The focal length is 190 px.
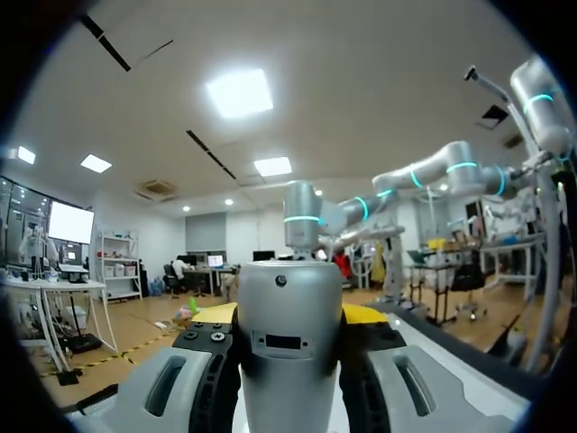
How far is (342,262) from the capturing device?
4.102 metres

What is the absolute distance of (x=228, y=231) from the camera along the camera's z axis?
5.092 metres

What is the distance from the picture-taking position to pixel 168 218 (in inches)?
189.96

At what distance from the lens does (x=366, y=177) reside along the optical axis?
4.015m

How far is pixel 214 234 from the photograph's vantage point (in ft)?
16.694

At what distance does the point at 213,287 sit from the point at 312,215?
194.81 inches

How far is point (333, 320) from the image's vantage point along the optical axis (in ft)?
0.240

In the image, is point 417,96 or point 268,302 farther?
point 417,96

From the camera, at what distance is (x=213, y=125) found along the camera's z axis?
208.2 centimetres

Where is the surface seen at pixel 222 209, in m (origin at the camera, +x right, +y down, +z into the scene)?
(-1.988, -0.368, 5.114)

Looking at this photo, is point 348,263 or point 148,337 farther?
point 348,263

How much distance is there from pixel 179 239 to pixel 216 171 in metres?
3.115

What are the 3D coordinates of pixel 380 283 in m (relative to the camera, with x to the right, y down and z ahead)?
(2.221, 1.539, 4.307)

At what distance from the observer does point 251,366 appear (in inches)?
2.65

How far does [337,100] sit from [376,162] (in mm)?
1867

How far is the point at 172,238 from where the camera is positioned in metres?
4.879

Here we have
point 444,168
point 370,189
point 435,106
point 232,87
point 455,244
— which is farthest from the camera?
point 370,189

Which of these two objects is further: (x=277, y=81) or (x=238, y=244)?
(x=238, y=244)

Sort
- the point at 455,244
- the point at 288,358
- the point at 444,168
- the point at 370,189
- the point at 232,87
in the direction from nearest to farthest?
the point at 288,358 < the point at 444,168 < the point at 232,87 < the point at 455,244 < the point at 370,189

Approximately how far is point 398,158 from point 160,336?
482.0cm

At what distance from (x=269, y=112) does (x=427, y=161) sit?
2.001m

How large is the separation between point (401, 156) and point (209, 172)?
3.680 metres

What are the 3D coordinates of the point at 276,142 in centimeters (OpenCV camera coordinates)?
(-25.0, -119.8, 268.7)
